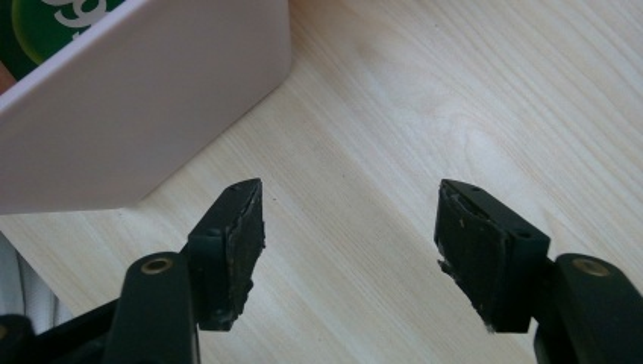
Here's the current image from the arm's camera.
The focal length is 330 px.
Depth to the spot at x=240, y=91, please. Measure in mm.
170
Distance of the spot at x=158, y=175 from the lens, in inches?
7.2
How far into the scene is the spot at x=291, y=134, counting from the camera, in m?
0.207
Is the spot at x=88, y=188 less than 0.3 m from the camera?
yes
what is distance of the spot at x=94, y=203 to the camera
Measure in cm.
15.6
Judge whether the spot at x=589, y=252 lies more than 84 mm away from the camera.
yes
